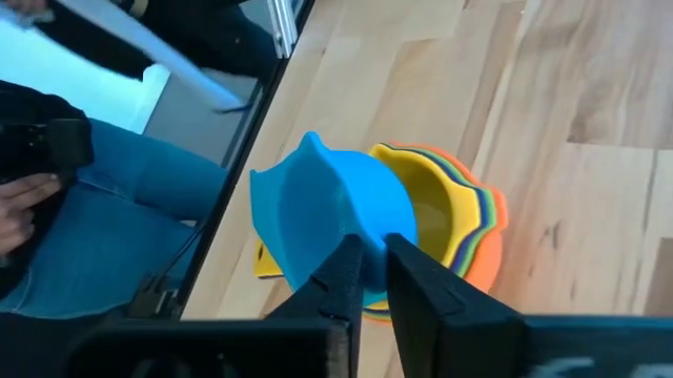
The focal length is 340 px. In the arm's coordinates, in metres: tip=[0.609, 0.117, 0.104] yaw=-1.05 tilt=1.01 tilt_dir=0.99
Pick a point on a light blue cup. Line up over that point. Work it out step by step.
Light blue cup: pixel (327, 214)
Where the gripper would land: (376, 248)
Gap right in the picture ≈ -0.014 m
Gap up in the picture ≈ 0.012 m
Picture right, in the arm's axes = (cos(yaw), sin(yaw)) = (cos(-1.05), sin(-1.05)) = (0.498, -0.867)
Picture up, in the arm's axes = (-sin(yaw), cos(yaw)) = (0.867, 0.498)
Move = gap right · picture right + gap up · picture up = -0.014 · (0.498, -0.867) + 0.012 · (0.867, 0.498) = (0.003, 0.018) m
Goal = tip + move = (0.609, 0.117) + (0.003, 0.018) = (0.612, 0.135) m
Length of the move = √(0.003² + 0.018²) = 0.018 m
Lined up already (within 0.02 m)? 0.018 < 0.02, so yes
